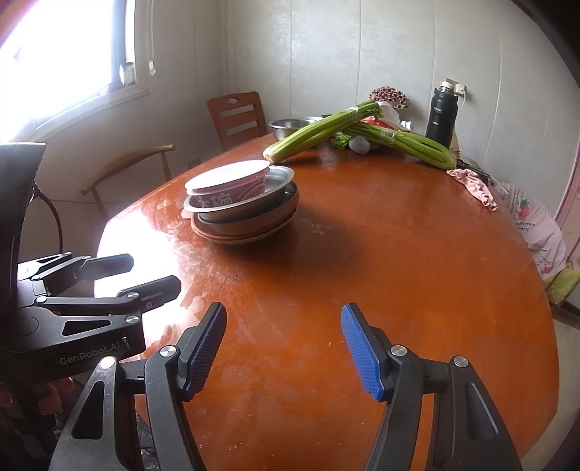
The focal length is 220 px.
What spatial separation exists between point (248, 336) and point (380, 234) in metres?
0.232

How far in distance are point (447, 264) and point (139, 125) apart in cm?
128.8

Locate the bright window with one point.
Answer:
(65,54)

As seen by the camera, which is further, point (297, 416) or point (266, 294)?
point (266, 294)

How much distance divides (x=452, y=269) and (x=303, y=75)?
4.207 ft

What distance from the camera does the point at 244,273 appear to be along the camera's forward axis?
0.255m

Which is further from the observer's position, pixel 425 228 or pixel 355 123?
pixel 355 123

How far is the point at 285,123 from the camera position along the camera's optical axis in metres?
0.647

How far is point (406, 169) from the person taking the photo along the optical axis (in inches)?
20.32

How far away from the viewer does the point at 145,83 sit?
71.8cm

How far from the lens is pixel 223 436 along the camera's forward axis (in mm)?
125

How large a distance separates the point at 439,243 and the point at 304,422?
312 millimetres

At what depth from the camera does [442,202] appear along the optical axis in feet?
1.291

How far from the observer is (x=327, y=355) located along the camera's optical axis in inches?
7.15

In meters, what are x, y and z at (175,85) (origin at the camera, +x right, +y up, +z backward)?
(-0.611, 0.903, -0.888)

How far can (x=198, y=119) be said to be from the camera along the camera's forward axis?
1154 mm

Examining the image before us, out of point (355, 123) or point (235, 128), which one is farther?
point (235, 128)

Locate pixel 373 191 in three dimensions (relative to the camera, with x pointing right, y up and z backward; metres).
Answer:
(0.173, 0.112, -0.410)
